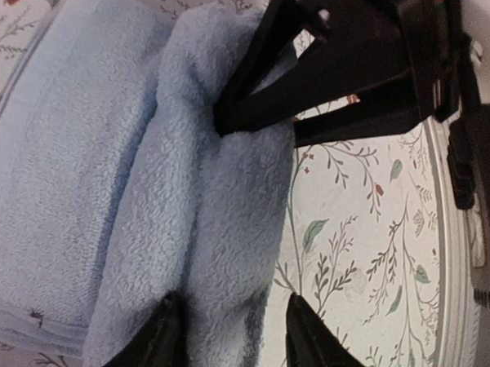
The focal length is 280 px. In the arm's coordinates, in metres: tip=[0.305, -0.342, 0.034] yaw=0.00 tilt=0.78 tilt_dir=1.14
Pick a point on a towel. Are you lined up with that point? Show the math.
Towel: pixel (198, 223)
Going straight down, the gripper lands at: (234, 308)
Offset right in the picture ≈ -0.013 m
Offset up in the picture ≈ 0.032 m
Picture right, in the arm's axes = (cos(yaw), sin(yaw)) = (cos(0.00), sin(0.00)) = (1.000, 0.000)
Picture up, in the arm's axes = (-sin(yaw), cos(yaw)) = (0.000, 1.000)
Move = offset right × picture right + offset up × picture up = -0.013 × (1.000, 0.000) + 0.032 × (0.000, 1.000) = (-0.013, 0.032) m
New position = tip + move = (0.305, -0.342) + (-0.013, 0.032) = (0.292, -0.310) m
Distance to move = √((-0.013)² + 0.032²) = 0.035 m
Lined up (within 0.02 m)? 0.035 ≥ 0.02, so no
